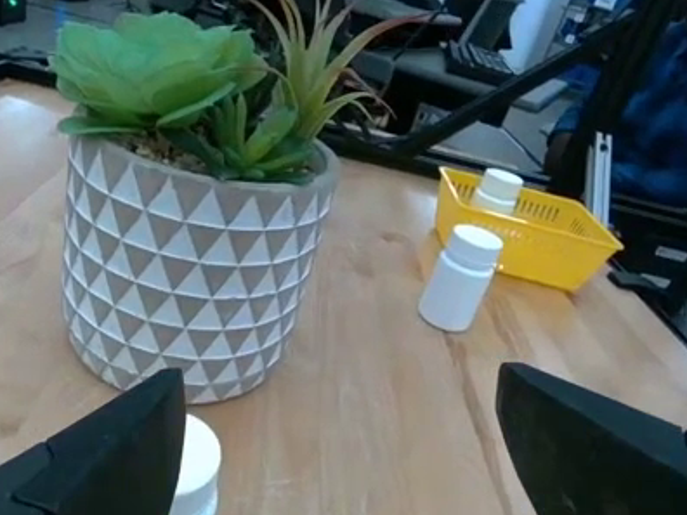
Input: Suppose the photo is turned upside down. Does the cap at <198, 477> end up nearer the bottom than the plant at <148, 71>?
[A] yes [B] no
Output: B
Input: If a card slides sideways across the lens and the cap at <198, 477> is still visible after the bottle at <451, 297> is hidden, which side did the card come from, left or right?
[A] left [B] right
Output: B
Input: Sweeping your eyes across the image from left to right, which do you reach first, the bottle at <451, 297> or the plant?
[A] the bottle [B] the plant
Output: B
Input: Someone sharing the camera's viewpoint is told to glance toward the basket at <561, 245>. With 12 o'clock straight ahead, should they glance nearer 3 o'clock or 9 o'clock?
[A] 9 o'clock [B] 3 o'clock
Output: B
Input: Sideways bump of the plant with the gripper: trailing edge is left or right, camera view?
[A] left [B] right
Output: B
